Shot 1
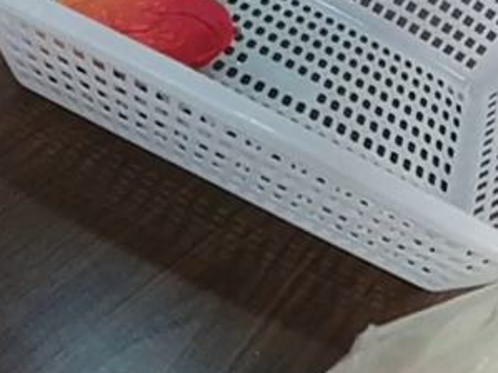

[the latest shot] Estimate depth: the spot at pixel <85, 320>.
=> 24.5 centimetres.
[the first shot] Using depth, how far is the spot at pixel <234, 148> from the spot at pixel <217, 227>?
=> 5.9 centimetres.
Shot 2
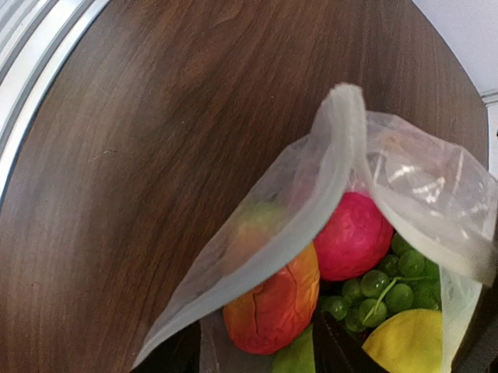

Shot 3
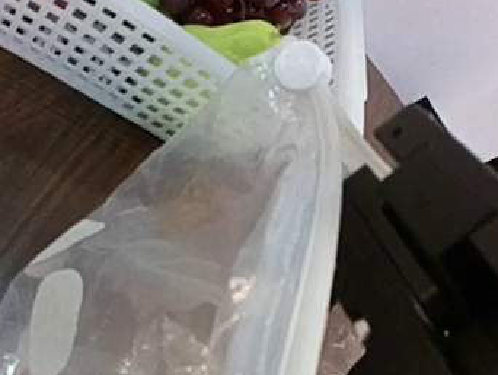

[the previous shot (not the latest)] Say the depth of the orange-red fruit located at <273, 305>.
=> 12.8 centimetres.
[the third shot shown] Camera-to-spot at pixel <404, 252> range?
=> 9.7 centimetres.
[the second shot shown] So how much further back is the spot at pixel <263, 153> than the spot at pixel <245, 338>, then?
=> 6.5 centimetres.
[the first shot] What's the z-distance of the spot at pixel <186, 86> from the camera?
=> 19.6 centimetres.
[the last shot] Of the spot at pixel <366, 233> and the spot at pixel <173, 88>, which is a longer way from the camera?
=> The spot at pixel <173, 88>.
